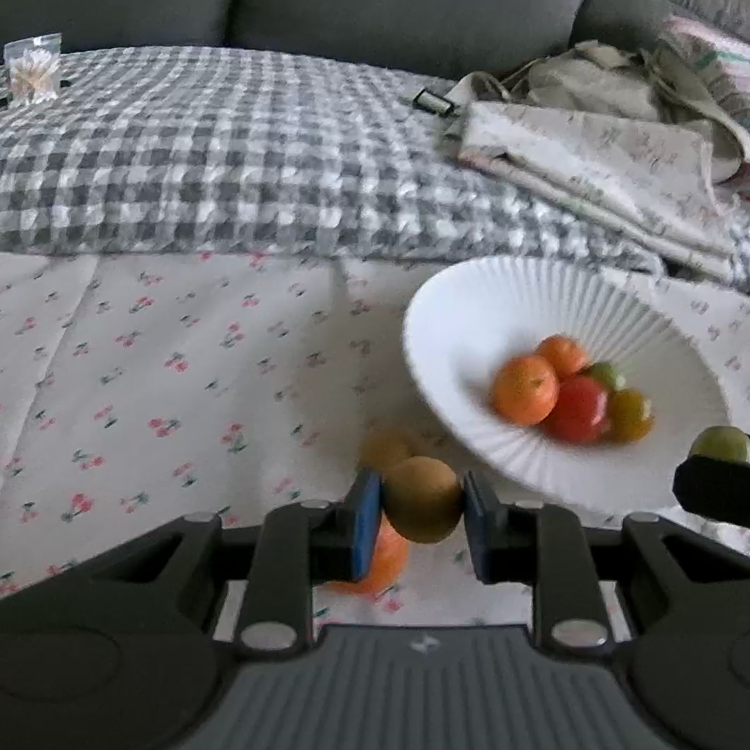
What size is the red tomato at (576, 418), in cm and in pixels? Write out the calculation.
True span ≈ 4.0 cm
Edge pixels: (566, 443), (593, 380)
Apparent span = √((593 - 566)² + (443 - 380)²) = 69 px
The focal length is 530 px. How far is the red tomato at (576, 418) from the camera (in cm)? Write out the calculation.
Distance from the camera = focal length × true span / apparent span = 530 × 4.0 / 69 = 30.7 cm
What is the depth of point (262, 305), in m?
0.339
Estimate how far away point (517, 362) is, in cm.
28.7
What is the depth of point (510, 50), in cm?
75.0
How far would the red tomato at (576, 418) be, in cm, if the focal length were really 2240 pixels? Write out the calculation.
Distance from the camera = focal length × true span / apparent span = 2240 × 4.0 / 69 = 129.9 cm
